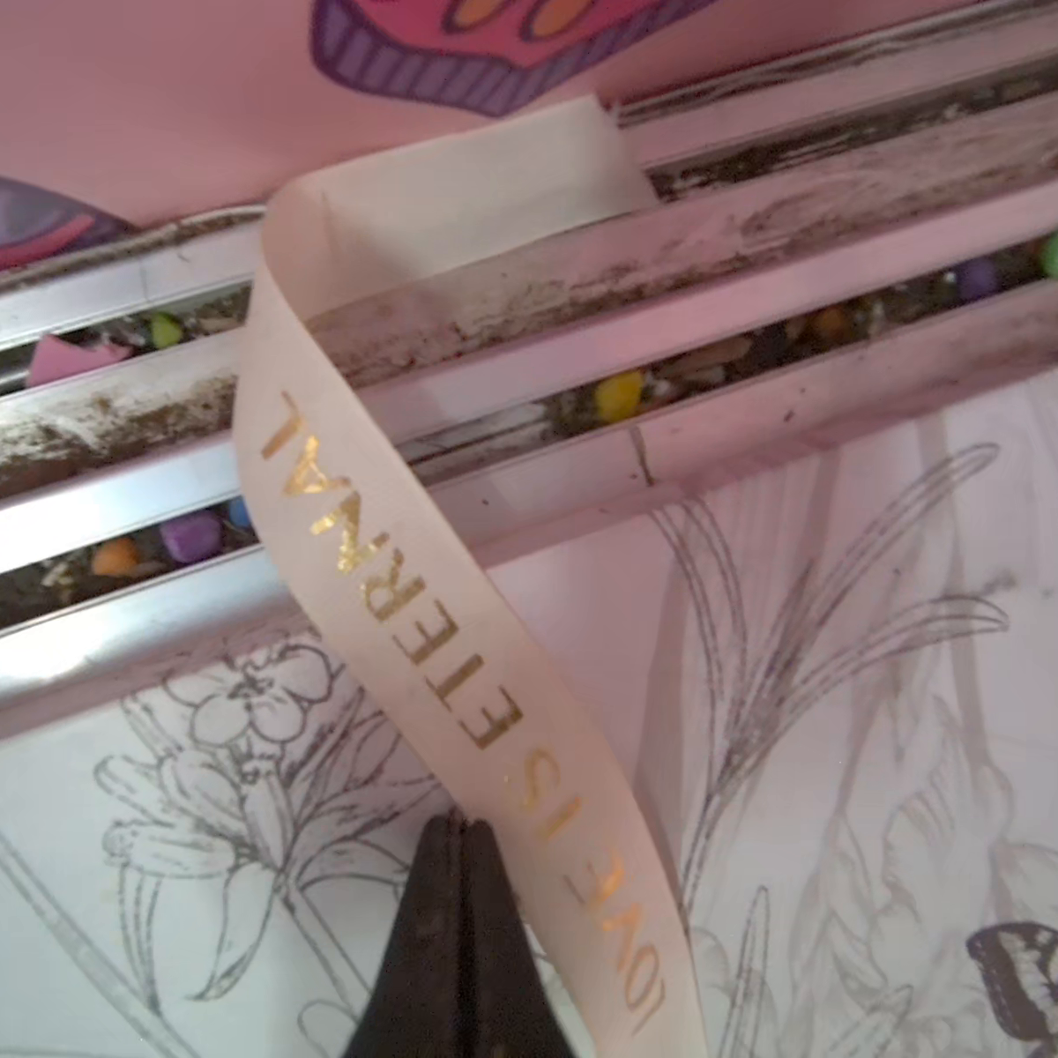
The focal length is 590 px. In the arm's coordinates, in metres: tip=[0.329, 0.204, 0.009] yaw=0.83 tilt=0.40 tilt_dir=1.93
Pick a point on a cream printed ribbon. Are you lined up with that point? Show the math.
Cream printed ribbon: pixel (405, 214)
Spot straight below the gripper: (447, 846)
Error right in the image ≈ -0.001 m
Error up in the image ≈ 0.105 m
Image right, in the arm's axes = (cos(yaw), sin(yaw)) = (cos(0.83), sin(0.83)) = (0.675, 0.738)
Image up, in the arm's axes = (-sin(yaw), cos(yaw)) = (-0.738, 0.675)
Move = error right × image right + error up × image up = -0.001 × (0.675, 0.738) + 0.105 × (-0.738, 0.675) = (-0.078, 0.070) m
New position = tip + move = (0.329, 0.204) + (-0.078, 0.070) = (0.251, 0.274) m
Distance to move = √((-0.078)² + 0.070²) = 0.105 m
Lined up (within 0.02 m)? 0.105 ≥ 0.02, so no
